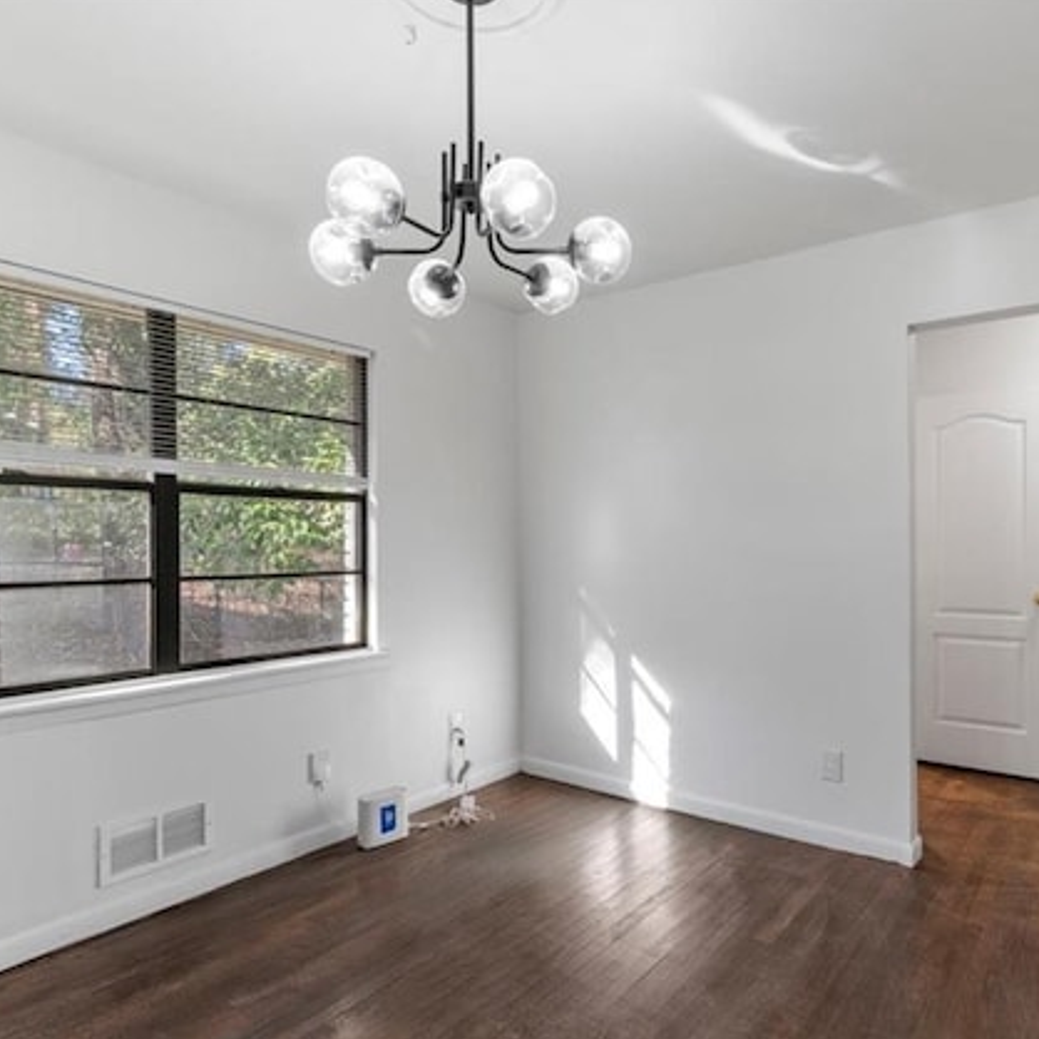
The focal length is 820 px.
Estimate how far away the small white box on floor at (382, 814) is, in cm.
353.5
